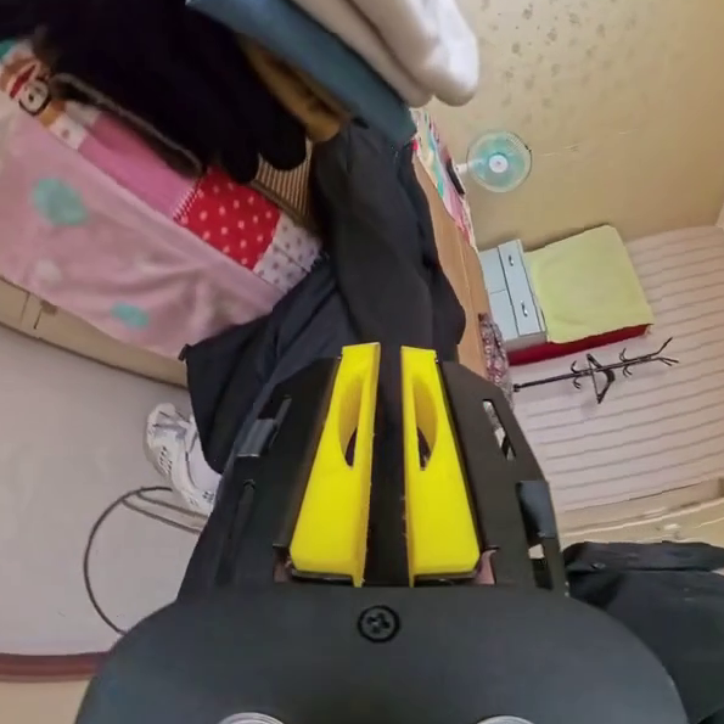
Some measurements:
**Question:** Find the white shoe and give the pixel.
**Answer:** [175, 460]

